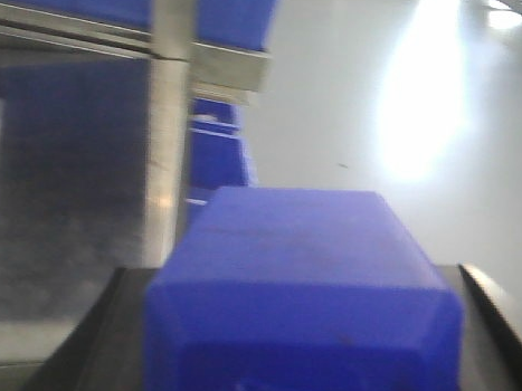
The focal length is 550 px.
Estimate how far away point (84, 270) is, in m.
0.405
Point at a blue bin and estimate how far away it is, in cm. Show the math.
Location: (297, 302)
Endpoints: (145, 313), (462, 313)
Span in pixels = 462 - 145 = 317 px
Actual span ≈ 4.1 cm
Depth = focal length × actual span / span in pixels = 550 × 4.1 / 317 = 7.1 cm
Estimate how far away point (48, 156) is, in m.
0.540
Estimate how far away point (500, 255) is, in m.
1.737
